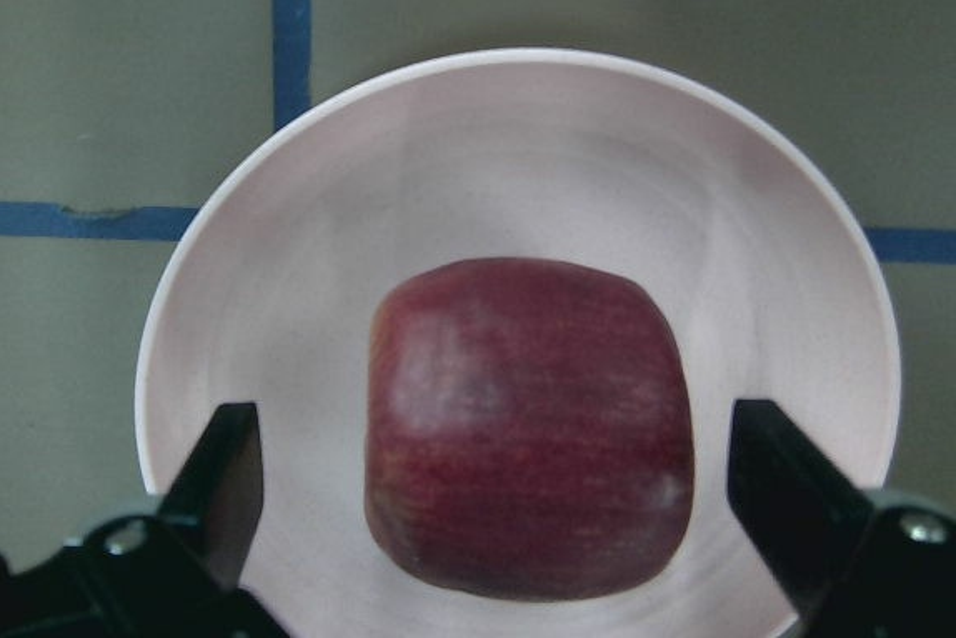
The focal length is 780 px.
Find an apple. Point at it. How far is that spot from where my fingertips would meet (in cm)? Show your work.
Where the fingertips would meet: at (492, 424), depth ≈ 15.9 cm
Apple: at (528, 453), depth ≈ 14.2 cm
Forward = object depth − fingertip depth = 14.2 − 15.9 = -1.7 cm
Right of the fingertips ≈ 0.5 cm
Down from the fingertips ≈ 0.1 cm
Total distance = √(forward² + right² + down²) = √((-1.7)² + 0.5² + 0.1²) = 1.8 cm
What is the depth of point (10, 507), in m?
0.241
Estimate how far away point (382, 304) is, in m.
0.174
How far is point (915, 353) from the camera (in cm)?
22.8
